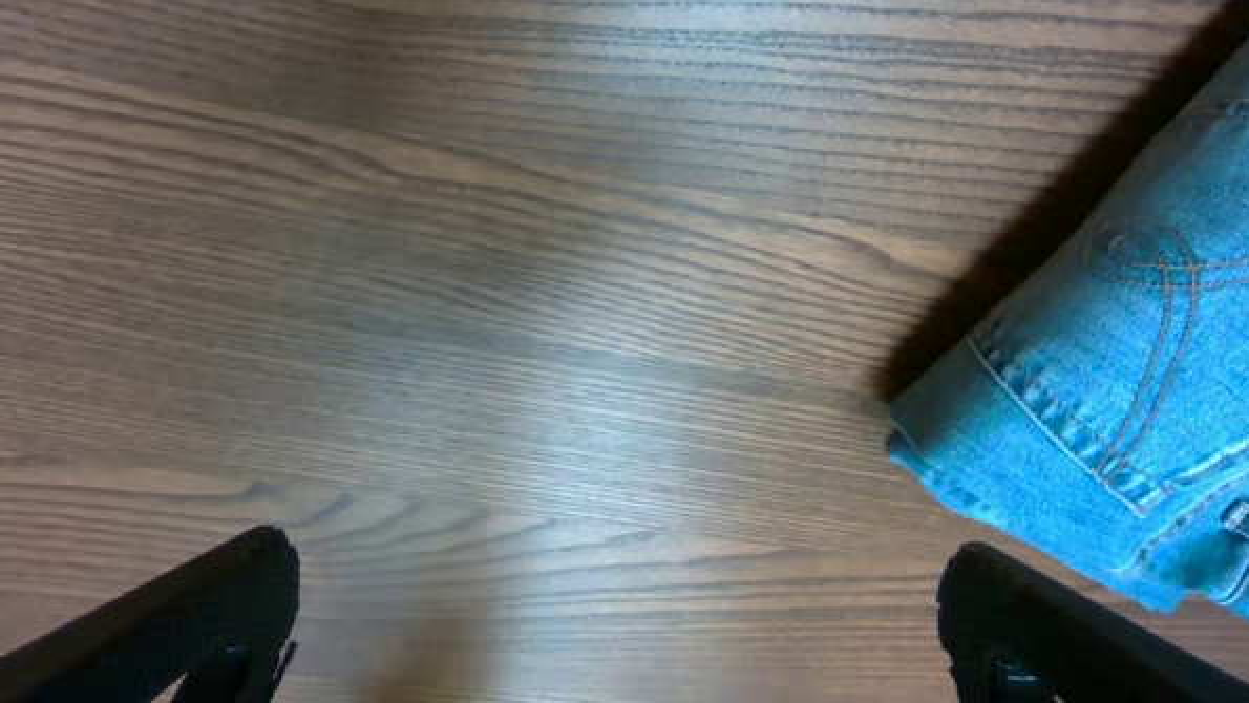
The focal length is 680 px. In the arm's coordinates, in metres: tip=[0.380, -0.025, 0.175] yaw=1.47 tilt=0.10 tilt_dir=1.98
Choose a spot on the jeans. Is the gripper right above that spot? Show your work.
Jeans: pixel (1094, 427)
Going straight down, the gripper lands at: (581, 225)
Error right in the picture ~ 0.185 m
Error up in the picture ~ -0.060 m
Picture right, in the arm's axes = (cos(yaw), sin(yaw)) = (cos(1.47), sin(1.47)) = (0.101, 0.995)
Picture up, in the arm's axes = (-sin(yaw), cos(yaw)) = (-0.995, 0.101)
Move = error right * picture right + error up * picture up = 0.185 * (0.101, 0.995) + (-0.060) * (-0.995, 0.101) = (0.078, 0.178) m
Target = tip + move = (0.380, -0.025) + (0.078, 0.178) = (0.458, 0.153) m
Distance to move = sqrt(0.078**2 + 0.178**2) = 0.194 m
Lined up (within 0.02 m)? 0.194 >= 0.02, so no
